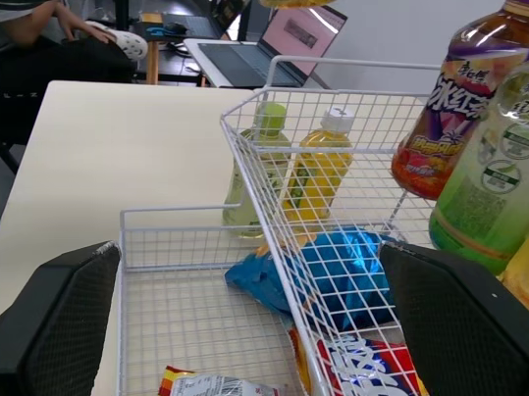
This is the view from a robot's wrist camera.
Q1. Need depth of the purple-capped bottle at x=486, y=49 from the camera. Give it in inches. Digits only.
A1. 8.9

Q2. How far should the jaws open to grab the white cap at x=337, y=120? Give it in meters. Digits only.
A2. 0.029

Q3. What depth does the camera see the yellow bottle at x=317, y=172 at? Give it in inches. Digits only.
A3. 15.3

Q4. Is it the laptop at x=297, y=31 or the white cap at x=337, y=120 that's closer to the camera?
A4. white cap

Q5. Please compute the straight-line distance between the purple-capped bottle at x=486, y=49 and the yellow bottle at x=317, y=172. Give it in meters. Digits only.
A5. 0.182

